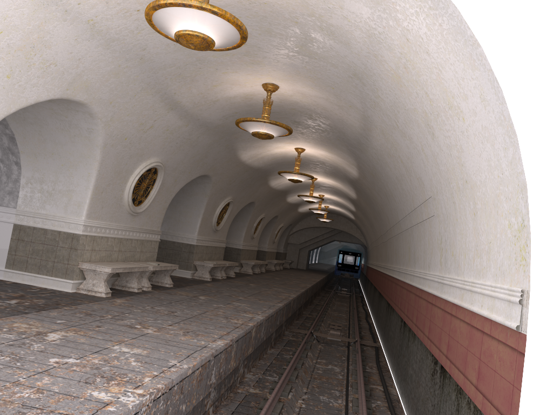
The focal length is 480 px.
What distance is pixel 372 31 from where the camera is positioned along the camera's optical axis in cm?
472

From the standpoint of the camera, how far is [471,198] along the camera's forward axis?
4.28 m

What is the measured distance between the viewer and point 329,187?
19.5 meters

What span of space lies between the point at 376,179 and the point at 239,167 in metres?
4.38

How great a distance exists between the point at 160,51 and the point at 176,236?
8.13 metres

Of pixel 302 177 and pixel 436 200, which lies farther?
pixel 302 177

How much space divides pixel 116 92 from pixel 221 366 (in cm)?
419

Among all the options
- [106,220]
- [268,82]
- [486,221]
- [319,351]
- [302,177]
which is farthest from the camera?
[302,177]

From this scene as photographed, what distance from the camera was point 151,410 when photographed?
12.3 feet

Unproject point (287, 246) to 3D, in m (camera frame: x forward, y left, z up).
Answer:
(33.32, -0.73, -2.72)

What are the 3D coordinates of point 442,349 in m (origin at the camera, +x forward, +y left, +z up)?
(5.17, -1.79, -1.53)

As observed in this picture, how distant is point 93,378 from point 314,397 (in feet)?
16.6

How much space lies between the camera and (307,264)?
34933 millimetres

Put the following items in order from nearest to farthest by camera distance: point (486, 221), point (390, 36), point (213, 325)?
1. point (486, 221)
2. point (390, 36)
3. point (213, 325)

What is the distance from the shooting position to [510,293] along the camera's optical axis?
10.4 ft

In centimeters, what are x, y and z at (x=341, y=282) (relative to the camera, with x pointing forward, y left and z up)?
(4342, -585, -683)

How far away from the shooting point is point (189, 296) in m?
9.78

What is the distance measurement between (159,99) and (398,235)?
20.0 feet

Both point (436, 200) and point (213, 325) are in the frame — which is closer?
point (436, 200)

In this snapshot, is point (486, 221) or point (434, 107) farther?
point (434, 107)

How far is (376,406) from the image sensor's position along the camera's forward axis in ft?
25.3

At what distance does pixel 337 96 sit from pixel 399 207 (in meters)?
2.99

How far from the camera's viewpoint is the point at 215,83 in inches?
321
